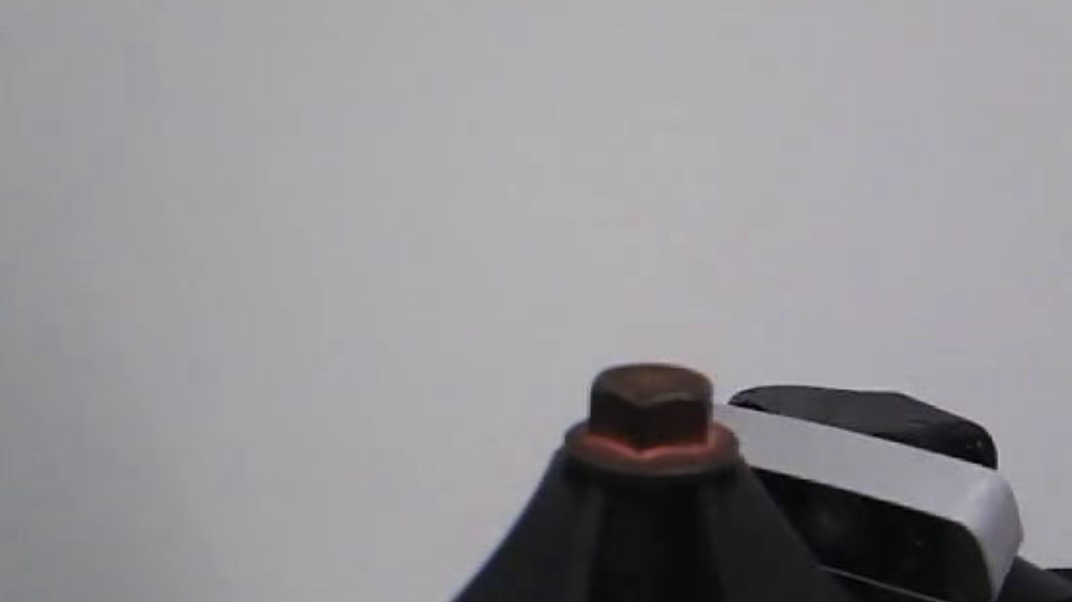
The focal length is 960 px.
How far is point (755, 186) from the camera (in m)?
0.633
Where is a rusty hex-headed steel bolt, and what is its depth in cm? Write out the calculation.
Location: (650, 406)
Opposite edges: (589, 406), (712, 406)
Span in the image = 712 - 589 = 123 px
Actual span ~ 1.4 cm
Depth = focal length * actual span / span in the image = 960 * 1.4 / 123 = 10.9 cm
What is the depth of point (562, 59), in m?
0.652
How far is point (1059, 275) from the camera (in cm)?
59.1
